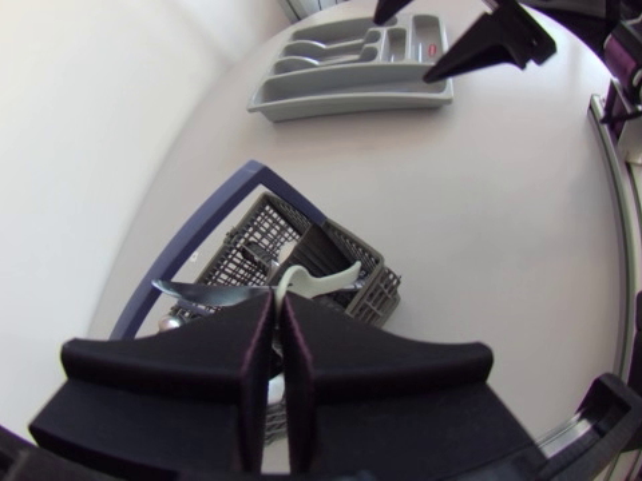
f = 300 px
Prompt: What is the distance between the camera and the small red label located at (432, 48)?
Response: 46.0 centimeters.

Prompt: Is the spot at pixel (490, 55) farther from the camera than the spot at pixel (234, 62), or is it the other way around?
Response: The spot at pixel (234, 62).

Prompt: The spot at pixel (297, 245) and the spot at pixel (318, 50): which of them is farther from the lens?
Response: The spot at pixel (318, 50).

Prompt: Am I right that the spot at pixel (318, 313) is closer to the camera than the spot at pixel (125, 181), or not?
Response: Yep.

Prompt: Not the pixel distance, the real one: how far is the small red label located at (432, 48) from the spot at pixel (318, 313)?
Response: 57.4 centimeters.

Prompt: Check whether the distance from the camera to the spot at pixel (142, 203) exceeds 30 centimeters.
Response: Yep.

